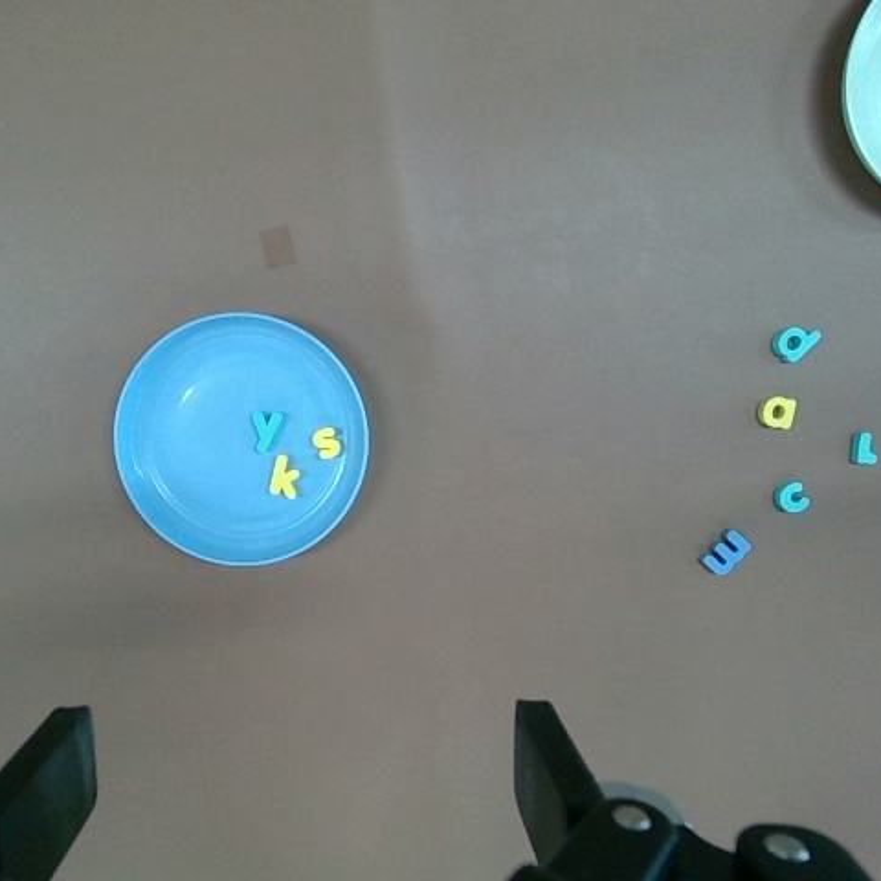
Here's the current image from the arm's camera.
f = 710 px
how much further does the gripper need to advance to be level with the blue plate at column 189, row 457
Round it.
Approx. 41 centimeters.

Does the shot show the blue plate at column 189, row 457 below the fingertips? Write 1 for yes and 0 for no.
0.

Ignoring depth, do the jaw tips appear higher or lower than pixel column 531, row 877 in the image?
Higher.

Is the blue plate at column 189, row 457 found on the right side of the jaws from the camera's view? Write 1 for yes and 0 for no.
0

